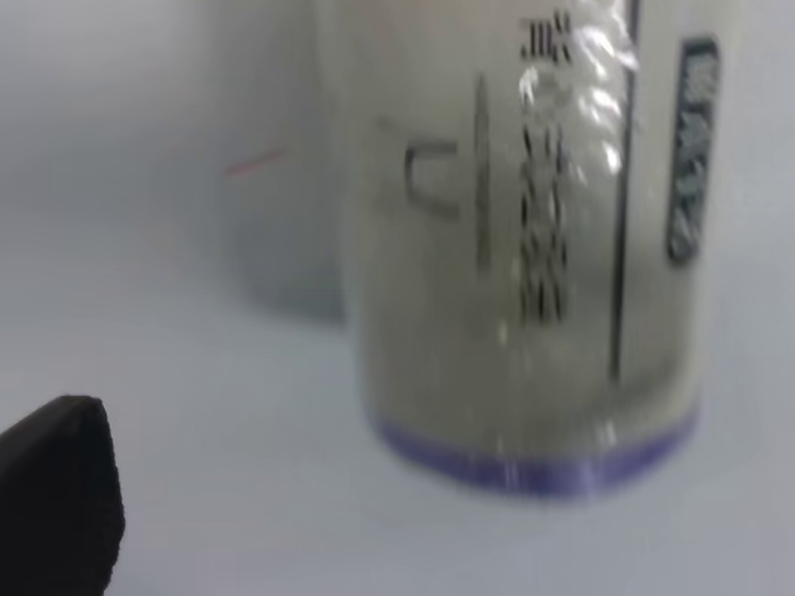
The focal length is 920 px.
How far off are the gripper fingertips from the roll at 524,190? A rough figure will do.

4 cm

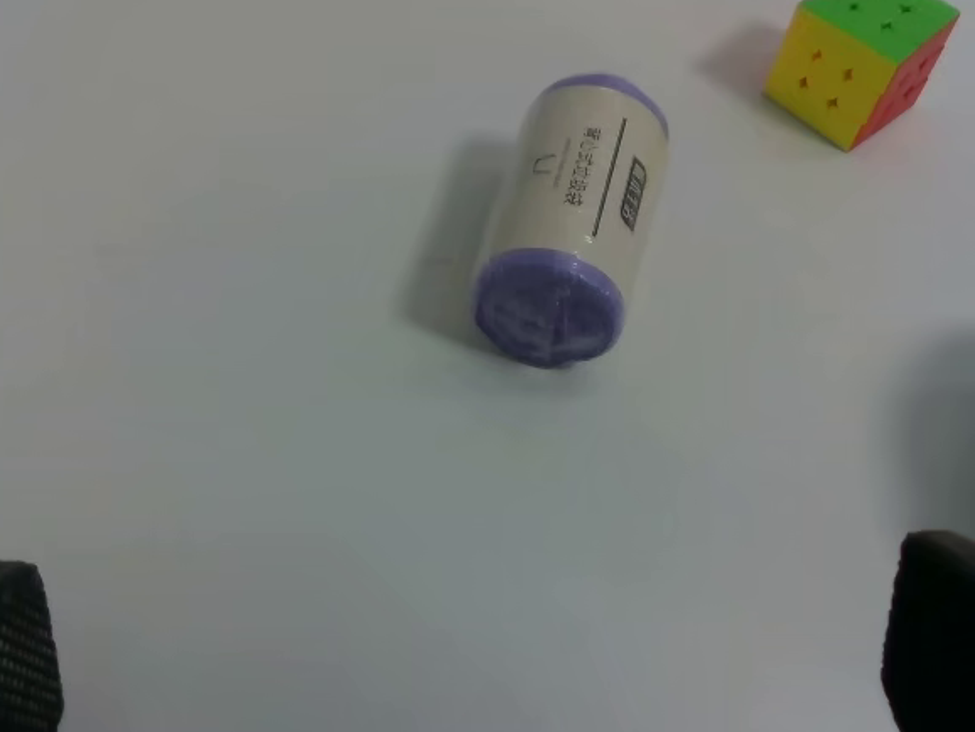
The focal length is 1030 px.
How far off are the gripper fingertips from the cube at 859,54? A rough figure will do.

43 cm

